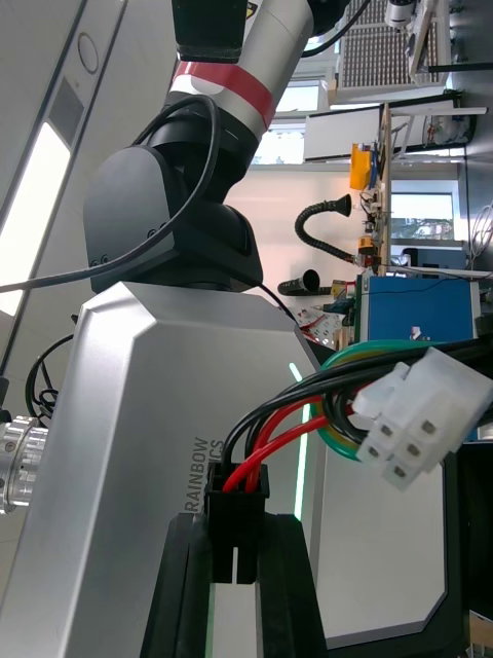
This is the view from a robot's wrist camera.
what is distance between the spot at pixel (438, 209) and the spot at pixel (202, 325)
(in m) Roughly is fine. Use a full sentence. The spot at pixel (438, 209) and the spot at pixel (202, 325) are 3.7 m apart.
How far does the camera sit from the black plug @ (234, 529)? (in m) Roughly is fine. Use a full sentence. The camera's distance to the black plug @ (234, 529) comes out to 0.1 m.
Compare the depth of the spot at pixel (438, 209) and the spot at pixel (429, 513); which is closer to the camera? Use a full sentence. Between the spot at pixel (438, 209) and the spot at pixel (429, 513), the one closer to the camera is the spot at pixel (429, 513).
